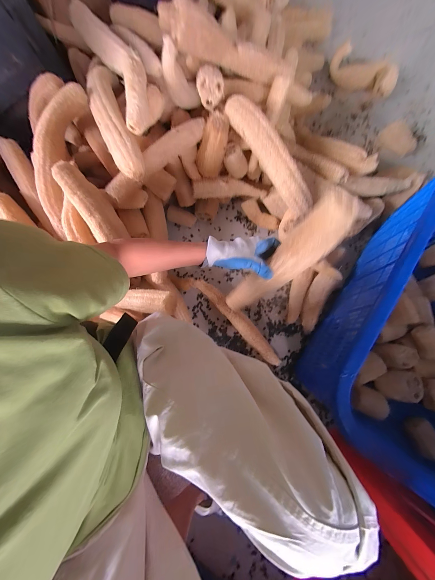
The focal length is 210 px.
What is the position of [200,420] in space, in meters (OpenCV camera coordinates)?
(-0.023, 0.174, 0.275)

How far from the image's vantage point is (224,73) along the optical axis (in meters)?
0.661

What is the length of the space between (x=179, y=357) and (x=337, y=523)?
0.265 m

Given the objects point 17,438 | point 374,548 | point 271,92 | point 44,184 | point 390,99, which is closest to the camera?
point 17,438

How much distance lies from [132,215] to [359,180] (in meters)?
0.781

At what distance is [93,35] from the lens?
0.661 metres

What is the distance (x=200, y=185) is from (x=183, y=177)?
6.6 centimetres

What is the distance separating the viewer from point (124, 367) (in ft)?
1.057

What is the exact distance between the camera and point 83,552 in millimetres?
293

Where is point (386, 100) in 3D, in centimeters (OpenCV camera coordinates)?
(84.1, -94.4, 102.6)

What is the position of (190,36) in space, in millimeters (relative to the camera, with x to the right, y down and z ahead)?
(-73, -676, 548)

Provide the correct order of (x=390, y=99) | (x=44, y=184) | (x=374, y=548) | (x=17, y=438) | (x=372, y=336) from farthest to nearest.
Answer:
(x=390, y=99) > (x=44, y=184) > (x=372, y=336) > (x=374, y=548) > (x=17, y=438)

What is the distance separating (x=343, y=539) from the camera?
20.4 cm

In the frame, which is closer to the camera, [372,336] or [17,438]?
[17,438]

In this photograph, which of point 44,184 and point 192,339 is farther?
point 44,184

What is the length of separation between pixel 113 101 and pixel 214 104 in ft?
0.934

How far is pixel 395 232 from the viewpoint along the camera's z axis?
598mm

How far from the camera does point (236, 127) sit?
60.7cm

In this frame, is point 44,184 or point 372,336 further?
point 44,184

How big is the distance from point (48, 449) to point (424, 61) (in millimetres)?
2066

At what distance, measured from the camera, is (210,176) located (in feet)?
2.305

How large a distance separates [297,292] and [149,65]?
0.885m

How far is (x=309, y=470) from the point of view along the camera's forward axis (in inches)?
9.24
